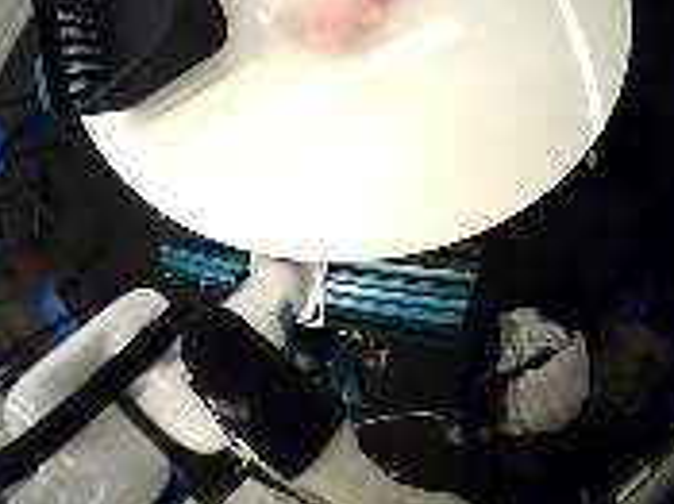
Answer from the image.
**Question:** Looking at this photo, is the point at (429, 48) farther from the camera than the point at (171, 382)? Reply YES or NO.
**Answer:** YES

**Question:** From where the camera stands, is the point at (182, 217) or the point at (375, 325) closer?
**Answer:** The point at (182, 217) is closer.

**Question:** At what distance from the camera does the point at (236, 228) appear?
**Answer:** It's 43.2 centimetres away.

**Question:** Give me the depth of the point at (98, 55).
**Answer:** Approximately 32.7 centimetres.

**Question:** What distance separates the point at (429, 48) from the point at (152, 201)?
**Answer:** It comes to 49.8 centimetres.

